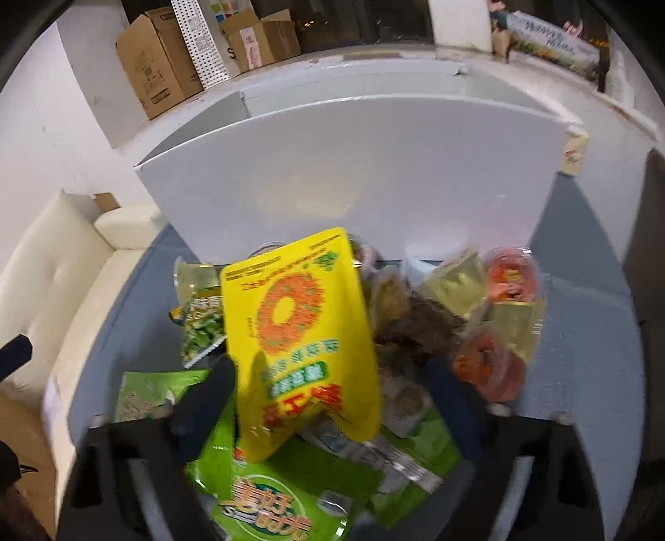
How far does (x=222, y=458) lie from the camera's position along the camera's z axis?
105 mm

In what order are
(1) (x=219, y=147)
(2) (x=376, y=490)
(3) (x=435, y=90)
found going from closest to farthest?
1. (2) (x=376, y=490)
2. (1) (x=219, y=147)
3. (3) (x=435, y=90)

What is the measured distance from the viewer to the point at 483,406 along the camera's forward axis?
69 mm

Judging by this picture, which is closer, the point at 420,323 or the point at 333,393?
the point at 333,393

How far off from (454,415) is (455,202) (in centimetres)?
12.0

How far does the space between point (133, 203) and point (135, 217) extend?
0.440 feet

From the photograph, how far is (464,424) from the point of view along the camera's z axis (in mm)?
70

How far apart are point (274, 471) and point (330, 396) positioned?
52 mm

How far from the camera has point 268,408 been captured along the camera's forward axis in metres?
0.108

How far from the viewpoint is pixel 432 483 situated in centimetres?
9.2

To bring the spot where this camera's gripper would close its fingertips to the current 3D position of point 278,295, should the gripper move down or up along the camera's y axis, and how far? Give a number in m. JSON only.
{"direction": "up", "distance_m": 0.032}

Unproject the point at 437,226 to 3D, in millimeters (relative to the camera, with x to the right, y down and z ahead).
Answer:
(73, -41, 156)

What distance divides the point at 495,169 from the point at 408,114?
0.060m

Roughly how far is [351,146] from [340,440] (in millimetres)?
148

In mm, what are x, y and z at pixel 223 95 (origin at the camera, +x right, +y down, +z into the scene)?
(-197, -361, 353)

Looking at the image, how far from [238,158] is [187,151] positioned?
36mm

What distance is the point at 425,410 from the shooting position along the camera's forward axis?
0.113 m

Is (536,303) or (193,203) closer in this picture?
(536,303)

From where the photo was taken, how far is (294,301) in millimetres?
133

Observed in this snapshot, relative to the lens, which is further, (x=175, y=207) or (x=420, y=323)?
(x=175, y=207)

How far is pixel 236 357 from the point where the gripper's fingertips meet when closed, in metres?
0.052

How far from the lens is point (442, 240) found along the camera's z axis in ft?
0.545

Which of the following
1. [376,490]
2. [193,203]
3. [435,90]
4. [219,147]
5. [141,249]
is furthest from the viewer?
[141,249]

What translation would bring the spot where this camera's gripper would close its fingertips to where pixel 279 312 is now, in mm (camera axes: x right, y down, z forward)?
(-27, -23, 4)

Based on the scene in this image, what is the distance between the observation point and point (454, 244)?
0.167 m

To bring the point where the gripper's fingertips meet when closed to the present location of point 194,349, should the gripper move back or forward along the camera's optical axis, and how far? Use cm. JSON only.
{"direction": "forward", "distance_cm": 2.0}

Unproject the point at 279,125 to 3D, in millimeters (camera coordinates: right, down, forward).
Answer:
(-25, -83, 111)
